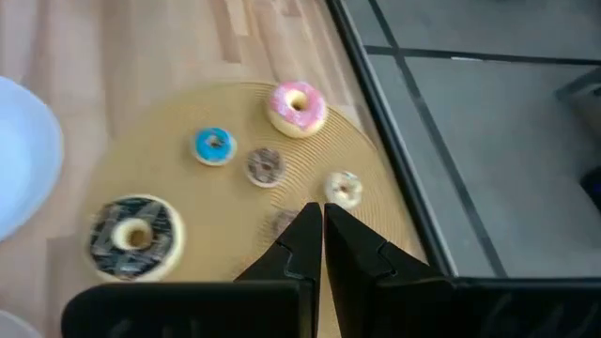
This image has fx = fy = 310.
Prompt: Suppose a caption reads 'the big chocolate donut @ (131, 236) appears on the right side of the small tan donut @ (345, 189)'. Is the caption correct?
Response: No

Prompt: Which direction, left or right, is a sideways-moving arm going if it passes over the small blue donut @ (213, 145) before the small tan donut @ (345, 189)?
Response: Right

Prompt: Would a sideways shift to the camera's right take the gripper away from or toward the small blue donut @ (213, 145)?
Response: Away from

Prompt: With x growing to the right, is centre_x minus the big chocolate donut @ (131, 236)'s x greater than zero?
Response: Yes

